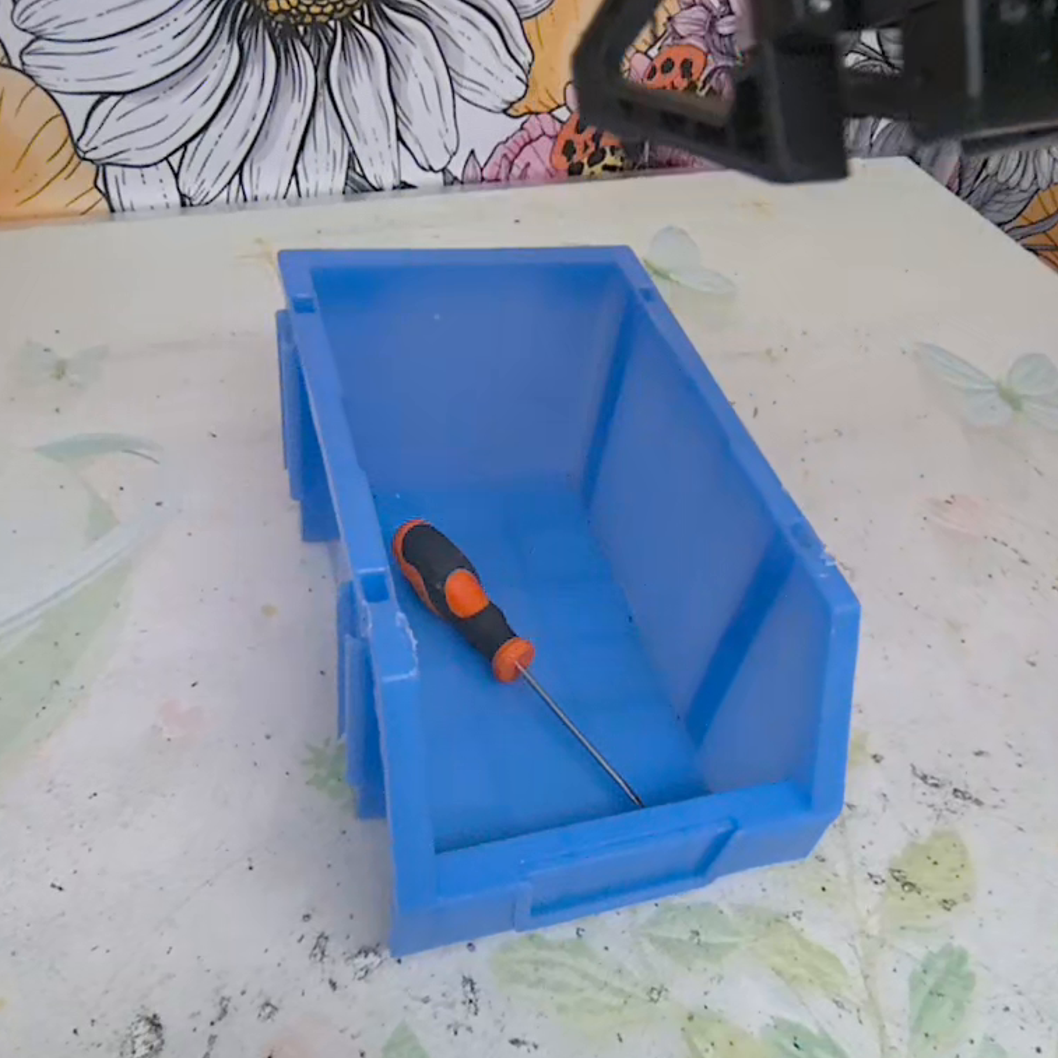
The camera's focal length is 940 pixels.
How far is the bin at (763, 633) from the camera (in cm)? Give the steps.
Actual size ≈ 25.5 cm
Edge pixels: (516, 248), (644, 902)
Size in the image = √((644 − 516)² + (902 − 248)²) = 666 px
Distance from the camera = focal length × actual size ÷ size in the image = 940 × 25.5 ÷ 666 = 36.0 cm
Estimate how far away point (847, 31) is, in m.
0.18
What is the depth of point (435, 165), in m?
0.68
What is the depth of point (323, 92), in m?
0.61
